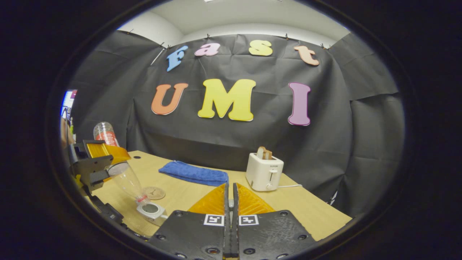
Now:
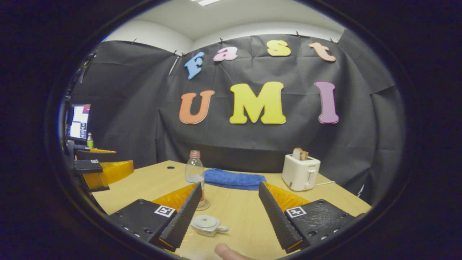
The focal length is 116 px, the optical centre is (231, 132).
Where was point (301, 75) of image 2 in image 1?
[277, 75]
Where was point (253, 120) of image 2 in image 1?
[220, 116]
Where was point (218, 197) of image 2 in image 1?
[175, 189]
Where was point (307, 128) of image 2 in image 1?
[275, 128]
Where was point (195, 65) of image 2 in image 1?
[176, 58]
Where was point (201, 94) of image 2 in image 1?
[175, 86]
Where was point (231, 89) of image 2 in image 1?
[204, 83]
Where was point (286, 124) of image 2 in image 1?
[253, 121]
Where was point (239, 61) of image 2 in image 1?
[218, 57]
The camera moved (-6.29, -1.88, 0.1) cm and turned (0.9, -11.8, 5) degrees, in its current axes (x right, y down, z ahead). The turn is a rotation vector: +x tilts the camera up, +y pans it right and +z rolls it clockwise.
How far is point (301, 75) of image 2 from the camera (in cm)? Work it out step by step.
Same point in image 1: (277, 75)
Lens distortion: too large to triangulate
Estimated depth ≈ 53.7 cm
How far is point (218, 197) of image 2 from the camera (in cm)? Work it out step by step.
Same point in image 1: (175, 189)
Lens distortion: too large to triangulate
Estimated depth ≈ 38.0 cm
